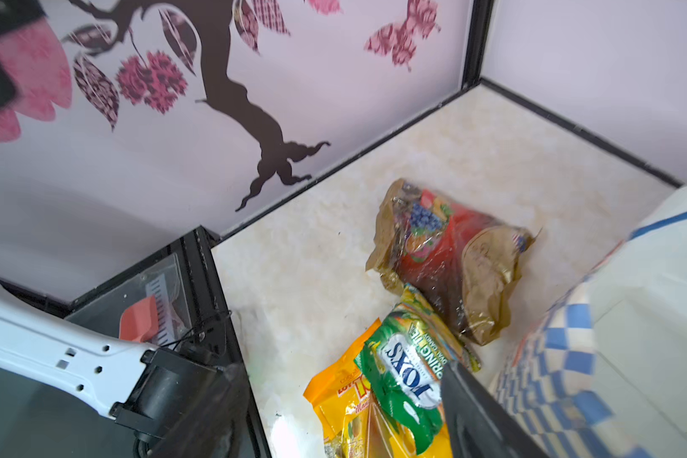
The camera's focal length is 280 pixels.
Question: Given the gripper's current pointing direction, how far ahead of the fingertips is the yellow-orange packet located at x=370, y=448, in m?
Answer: Roughly 0.107 m

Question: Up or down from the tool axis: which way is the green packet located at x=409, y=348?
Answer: Down

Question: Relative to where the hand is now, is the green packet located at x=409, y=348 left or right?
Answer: Right

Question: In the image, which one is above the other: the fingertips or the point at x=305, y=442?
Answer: The fingertips

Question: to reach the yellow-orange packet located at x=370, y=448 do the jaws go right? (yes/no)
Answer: Yes

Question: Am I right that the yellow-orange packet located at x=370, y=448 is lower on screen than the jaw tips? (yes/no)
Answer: Yes

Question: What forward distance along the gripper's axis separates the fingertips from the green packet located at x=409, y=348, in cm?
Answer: Roughly 15.7 cm

